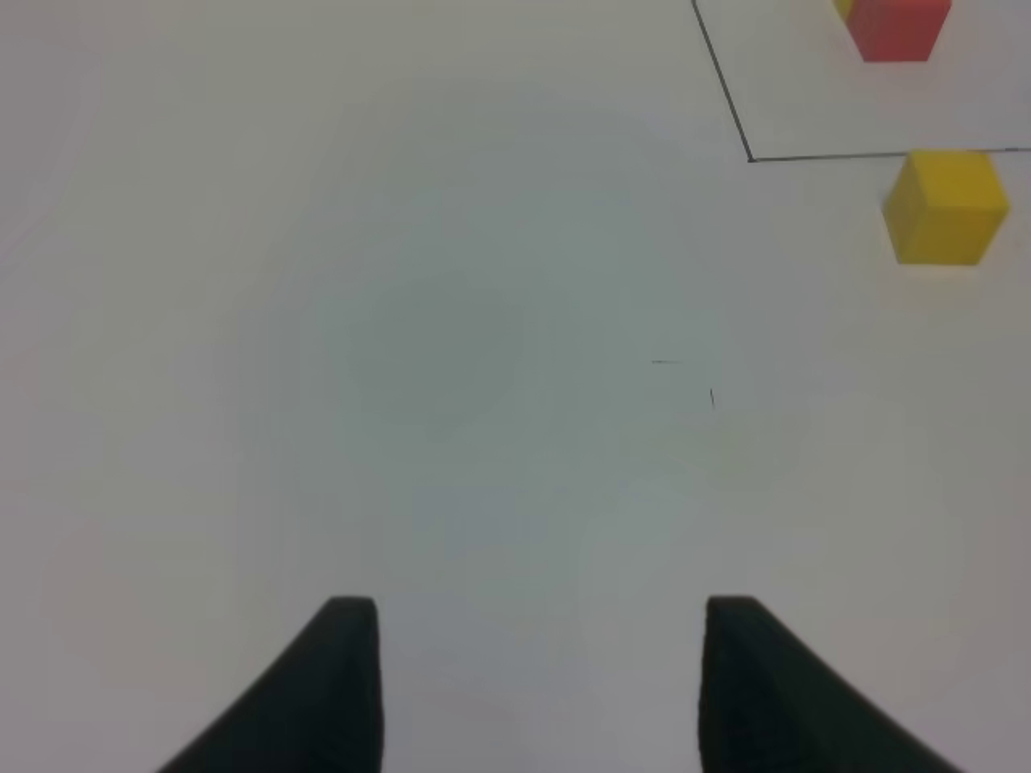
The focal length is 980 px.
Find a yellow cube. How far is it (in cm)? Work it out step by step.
Position in the image: (946, 206)
Opposite edges: (883, 208), (1009, 208)
Apparent size = 1009 − 883 = 126 px
Real size ≈ 5.2 cm
Depth = focal length × real size / apparent size = 980 × 5.2 / 126 = 40.4 cm
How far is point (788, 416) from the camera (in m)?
0.351
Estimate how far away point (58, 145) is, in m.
0.447
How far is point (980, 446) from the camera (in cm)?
34.5
